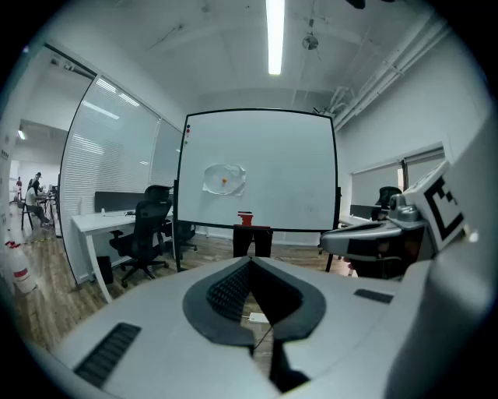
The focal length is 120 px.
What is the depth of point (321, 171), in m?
0.750
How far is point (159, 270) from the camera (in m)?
1.282
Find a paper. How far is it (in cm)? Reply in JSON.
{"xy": [222, 179], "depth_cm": 80.6}
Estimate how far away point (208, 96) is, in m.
2.650
